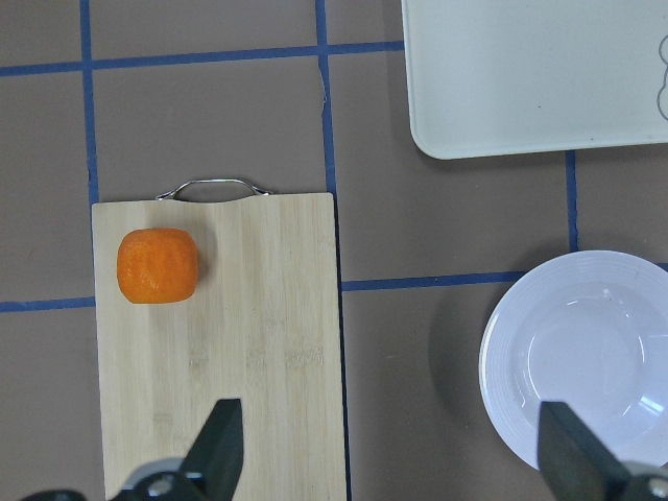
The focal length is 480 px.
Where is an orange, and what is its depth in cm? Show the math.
Position in the image: (157, 263)
Edge pixels: (117, 265), (197, 265)
Span in pixels = 197 - 117 = 80 px
True span: about 6.7 cm
Depth = focal length * true span / span in pixels = 480 * 6.7 / 80 = 40.2 cm
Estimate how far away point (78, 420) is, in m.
0.496
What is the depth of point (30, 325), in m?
0.497
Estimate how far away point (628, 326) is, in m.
0.478
